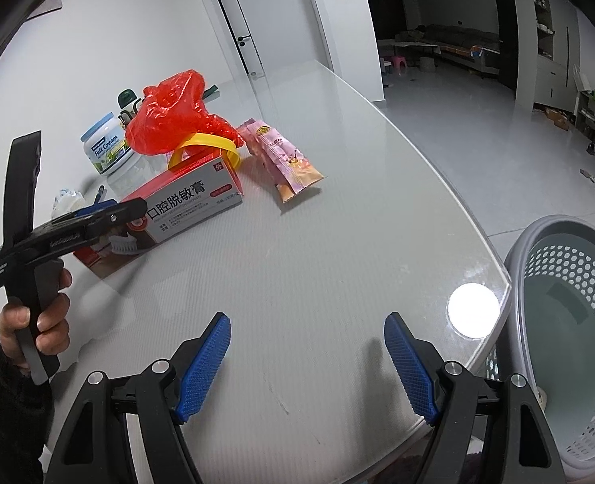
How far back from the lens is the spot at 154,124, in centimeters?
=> About 16.4 cm.
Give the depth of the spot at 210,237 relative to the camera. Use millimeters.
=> About 215 mm.
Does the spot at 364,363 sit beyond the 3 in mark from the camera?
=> Yes.
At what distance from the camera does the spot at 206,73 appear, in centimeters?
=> About 159.5 cm.
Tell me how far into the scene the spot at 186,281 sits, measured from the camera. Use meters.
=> About 0.188 m.
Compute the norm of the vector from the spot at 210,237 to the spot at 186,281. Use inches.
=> About 1.9 in.
